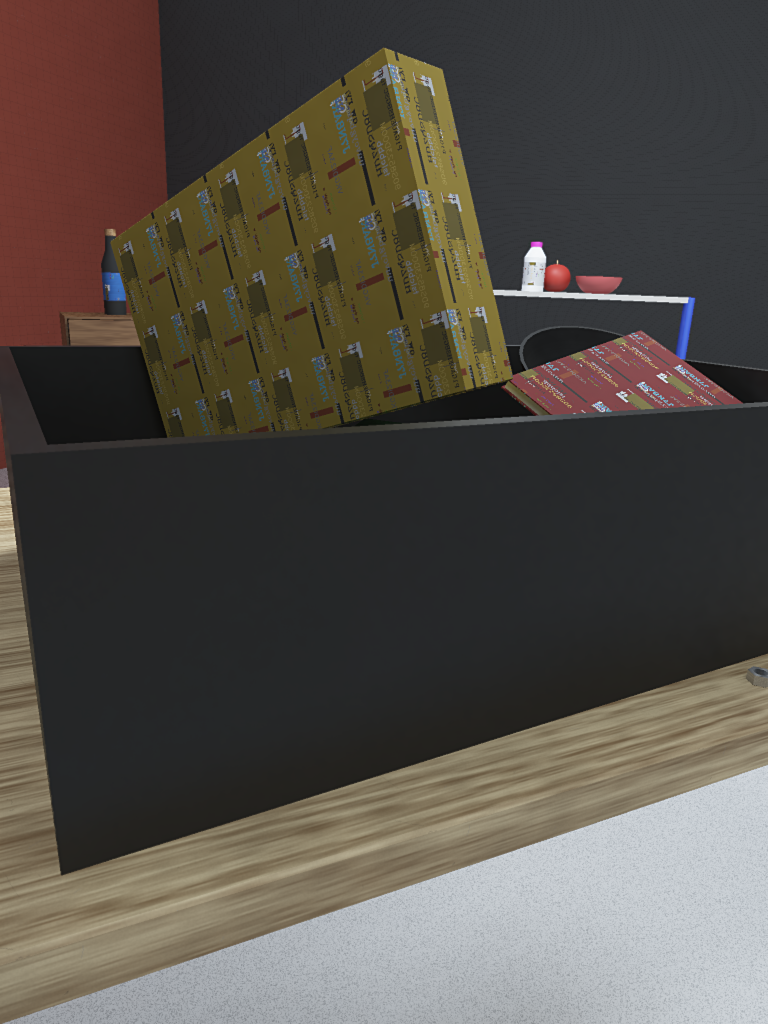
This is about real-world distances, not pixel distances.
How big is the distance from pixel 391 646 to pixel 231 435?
0.12m

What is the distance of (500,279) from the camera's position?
12.457 ft

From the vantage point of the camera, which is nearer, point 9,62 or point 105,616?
point 105,616

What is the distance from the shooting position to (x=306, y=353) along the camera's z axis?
18.72 inches

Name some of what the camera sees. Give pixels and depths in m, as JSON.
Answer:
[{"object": "nut", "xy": [758, 676], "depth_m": 0.442}]

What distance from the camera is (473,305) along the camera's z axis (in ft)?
1.39

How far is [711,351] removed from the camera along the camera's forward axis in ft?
11.70

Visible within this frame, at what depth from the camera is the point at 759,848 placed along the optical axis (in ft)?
4.03

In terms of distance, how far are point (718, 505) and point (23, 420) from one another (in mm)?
362

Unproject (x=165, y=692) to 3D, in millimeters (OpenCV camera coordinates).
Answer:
(-86, 71, 282)

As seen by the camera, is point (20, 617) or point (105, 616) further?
point (20, 617)

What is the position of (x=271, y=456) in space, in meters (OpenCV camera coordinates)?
(-0.043, -0.021, 0.275)

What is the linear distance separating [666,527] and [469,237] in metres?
0.20

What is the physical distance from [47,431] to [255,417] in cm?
19.7

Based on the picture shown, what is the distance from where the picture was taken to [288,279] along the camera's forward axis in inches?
18.44

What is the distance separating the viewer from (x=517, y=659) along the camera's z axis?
37.1cm

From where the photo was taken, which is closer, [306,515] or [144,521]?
[144,521]

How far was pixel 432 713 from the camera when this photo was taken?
0.35 metres
